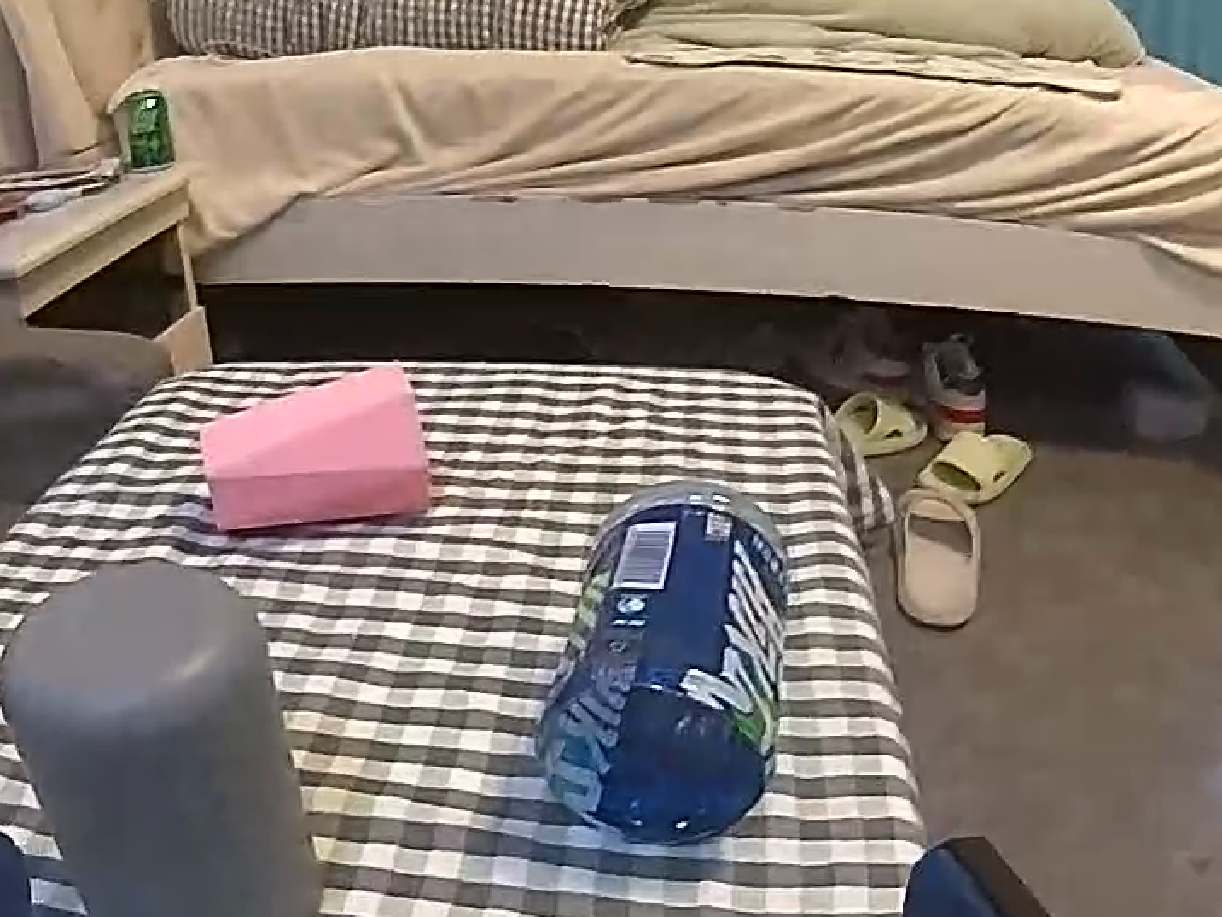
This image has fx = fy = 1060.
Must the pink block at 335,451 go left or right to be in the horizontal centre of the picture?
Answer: right
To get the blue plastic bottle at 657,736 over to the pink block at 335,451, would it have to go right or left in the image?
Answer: left
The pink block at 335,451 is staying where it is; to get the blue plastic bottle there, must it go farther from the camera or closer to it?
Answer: farther
